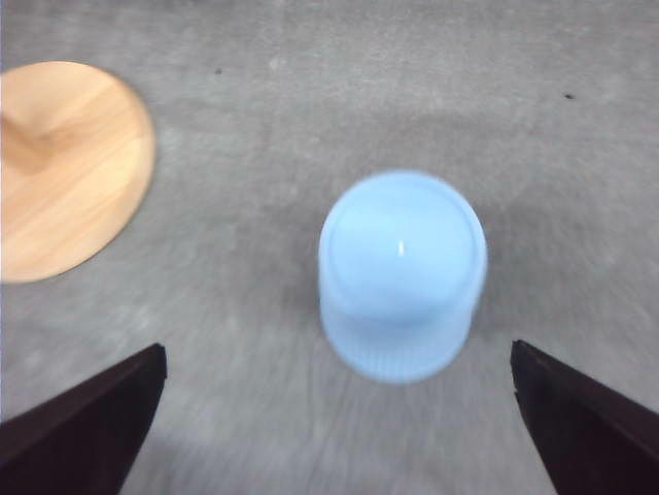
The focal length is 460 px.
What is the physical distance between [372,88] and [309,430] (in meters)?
0.207

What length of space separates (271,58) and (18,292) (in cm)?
21.4

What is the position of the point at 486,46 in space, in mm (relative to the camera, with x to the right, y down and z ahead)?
(95, -127, 299)

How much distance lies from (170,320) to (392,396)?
5.18 inches

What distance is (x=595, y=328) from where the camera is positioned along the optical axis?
0.245m

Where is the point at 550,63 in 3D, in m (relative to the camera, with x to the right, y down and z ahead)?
(0.132, -0.113, 0.291)

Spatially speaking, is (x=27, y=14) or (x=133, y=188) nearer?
(x=133, y=188)

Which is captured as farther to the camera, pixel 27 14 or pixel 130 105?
pixel 27 14

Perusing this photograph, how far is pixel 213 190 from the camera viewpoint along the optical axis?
288mm

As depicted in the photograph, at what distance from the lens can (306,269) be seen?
268 millimetres

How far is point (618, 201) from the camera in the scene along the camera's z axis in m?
0.263

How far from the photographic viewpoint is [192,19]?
0.327 m

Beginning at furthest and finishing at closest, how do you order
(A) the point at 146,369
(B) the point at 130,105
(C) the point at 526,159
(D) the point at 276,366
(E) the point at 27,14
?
(E) the point at 27,14 > (B) the point at 130,105 > (C) the point at 526,159 > (D) the point at 276,366 > (A) the point at 146,369

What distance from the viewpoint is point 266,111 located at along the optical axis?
0.300m

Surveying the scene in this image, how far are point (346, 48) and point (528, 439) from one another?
0.270m

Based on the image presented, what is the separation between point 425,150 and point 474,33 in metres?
0.089

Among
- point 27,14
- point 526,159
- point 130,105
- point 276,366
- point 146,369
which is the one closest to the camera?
point 146,369

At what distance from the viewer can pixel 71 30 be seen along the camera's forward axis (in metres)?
0.333

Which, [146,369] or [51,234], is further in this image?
[51,234]

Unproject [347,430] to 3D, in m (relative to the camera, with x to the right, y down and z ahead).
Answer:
(0.005, 0.095, 0.242)

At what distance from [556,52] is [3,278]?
0.364 m

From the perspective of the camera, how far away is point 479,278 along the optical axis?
0.501 feet

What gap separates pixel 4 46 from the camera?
33.5 cm
